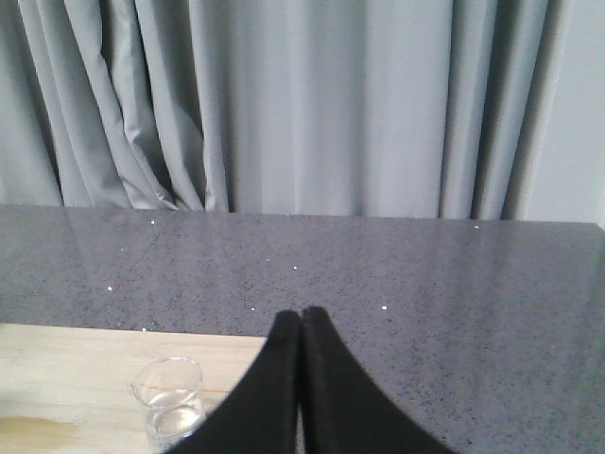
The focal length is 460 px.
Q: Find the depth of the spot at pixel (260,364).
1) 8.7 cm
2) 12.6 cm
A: 1
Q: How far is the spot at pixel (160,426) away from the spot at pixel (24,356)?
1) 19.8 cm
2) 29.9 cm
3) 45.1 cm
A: 1
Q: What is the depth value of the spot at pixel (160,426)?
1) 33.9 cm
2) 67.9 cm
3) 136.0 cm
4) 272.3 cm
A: 1
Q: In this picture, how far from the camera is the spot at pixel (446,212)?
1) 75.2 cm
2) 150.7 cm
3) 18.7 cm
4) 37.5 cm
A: 1
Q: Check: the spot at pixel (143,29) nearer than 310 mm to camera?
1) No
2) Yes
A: 1
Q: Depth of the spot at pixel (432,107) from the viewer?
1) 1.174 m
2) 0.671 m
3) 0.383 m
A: 2
